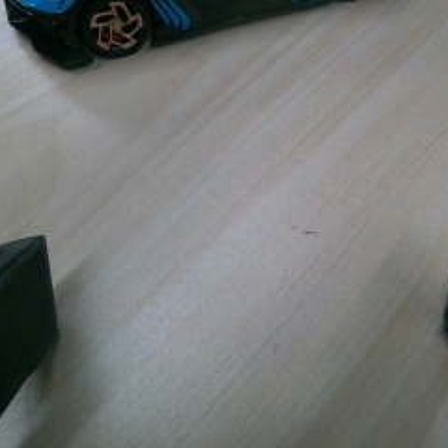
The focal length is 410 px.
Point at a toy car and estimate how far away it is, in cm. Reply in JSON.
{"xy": [79, 30], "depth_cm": 12.8}
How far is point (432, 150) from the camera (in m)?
0.122
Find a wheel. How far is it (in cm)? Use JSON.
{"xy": [114, 19], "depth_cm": 12.9}
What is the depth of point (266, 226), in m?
0.109
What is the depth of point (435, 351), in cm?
9.5
